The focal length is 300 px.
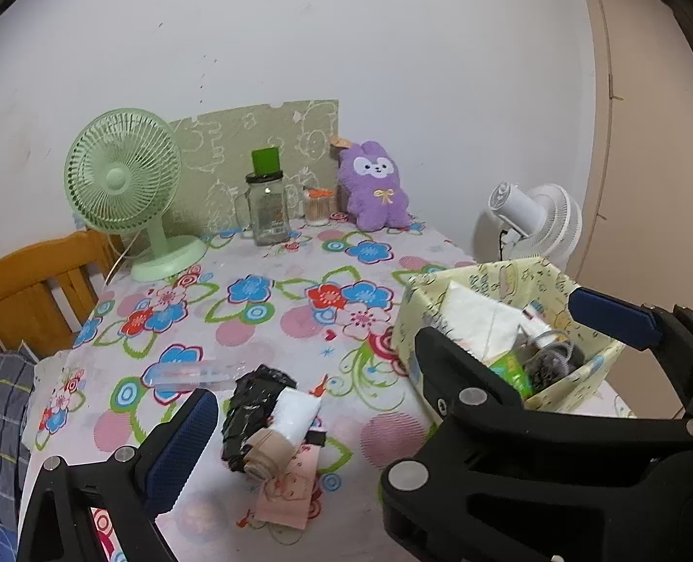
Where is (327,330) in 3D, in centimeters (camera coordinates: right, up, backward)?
(-2.3, -5.9, -35.3)

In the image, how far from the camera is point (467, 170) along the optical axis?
2.545 feet

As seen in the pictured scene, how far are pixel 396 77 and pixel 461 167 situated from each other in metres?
0.31

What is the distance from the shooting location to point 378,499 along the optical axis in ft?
0.59

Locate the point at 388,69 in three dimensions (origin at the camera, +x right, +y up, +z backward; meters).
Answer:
(0.102, 0.509, -0.578)

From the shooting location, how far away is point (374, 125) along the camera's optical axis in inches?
25.48

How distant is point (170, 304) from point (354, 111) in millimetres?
560

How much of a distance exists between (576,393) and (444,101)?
74.7 centimetres

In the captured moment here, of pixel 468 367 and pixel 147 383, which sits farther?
pixel 147 383

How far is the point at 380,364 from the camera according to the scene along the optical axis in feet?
1.00

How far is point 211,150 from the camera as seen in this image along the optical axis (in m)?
0.56

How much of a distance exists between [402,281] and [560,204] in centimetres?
57.2

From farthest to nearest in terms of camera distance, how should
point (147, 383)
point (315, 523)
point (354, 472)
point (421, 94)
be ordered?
point (421, 94)
point (147, 383)
point (354, 472)
point (315, 523)

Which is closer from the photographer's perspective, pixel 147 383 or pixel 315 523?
pixel 315 523

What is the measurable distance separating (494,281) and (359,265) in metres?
0.24

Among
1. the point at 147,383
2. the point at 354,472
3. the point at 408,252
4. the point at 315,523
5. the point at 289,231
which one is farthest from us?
the point at 289,231

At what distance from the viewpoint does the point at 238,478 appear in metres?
0.19

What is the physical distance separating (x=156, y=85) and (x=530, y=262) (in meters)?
0.74

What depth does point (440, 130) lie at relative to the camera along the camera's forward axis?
0.69 m

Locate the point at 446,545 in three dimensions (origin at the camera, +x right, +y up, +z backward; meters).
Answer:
(0.018, -0.044, -0.033)

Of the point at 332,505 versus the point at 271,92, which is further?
the point at 271,92

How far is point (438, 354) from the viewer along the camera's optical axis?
0.09 metres

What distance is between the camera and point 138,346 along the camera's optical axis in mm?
325
